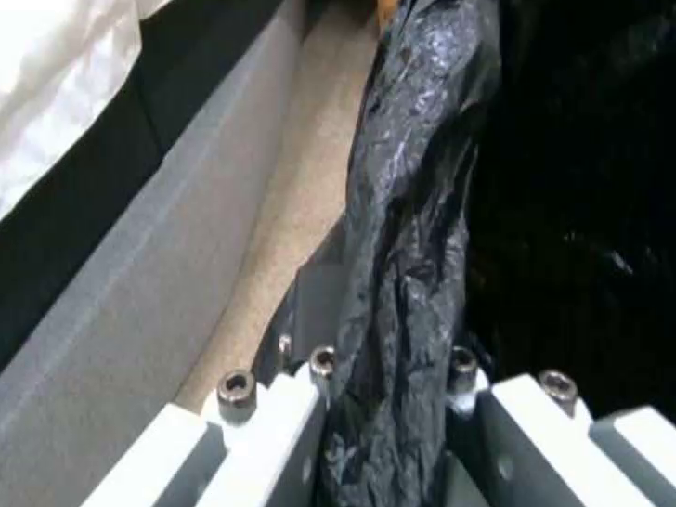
how far the point at x=252, y=331 from the point at x=61, y=131
[1] 327 mm [2] 624 mm [3] 89 mm [4] 171 mm
[1] 327 mm
How far back from the lens is the point at x=643, y=84?
[1] 177 mm [2] 59 mm [3] 102 mm
[1] 177 mm
Check: the point at x=252, y=331 nearer than 260 mm to camera?
[1] Yes [2] No
[2] No
how much behind the point at x=61, y=131 is the point at x=340, y=28
[1] 1601 mm [2] 265 mm [3] 879 mm [4] 482 mm
[3] 879 mm
Can you tell me which is farther away, the point at x=354, y=12 or the point at x=121, y=37?
[1] the point at x=354, y=12 [2] the point at x=121, y=37
[1] the point at x=354, y=12
what depth is the point at x=562, y=468 at
[1] 130 mm [2] 448 mm [3] 241 mm [4] 70 mm
[4] 70 mm
How far apart, point to point, are the point at x=643, y=84 and the point at x=121, y=37?
[1] 384 mm [2] 108 mm [3] 252 mm [4] 165 mm
[1] 384 mm
